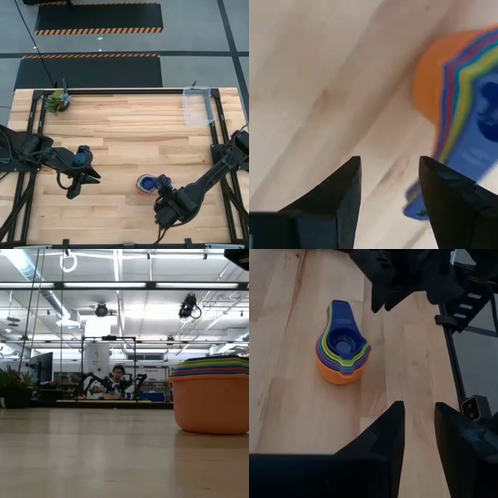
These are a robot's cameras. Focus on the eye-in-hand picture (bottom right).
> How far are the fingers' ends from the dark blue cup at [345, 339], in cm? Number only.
27.7
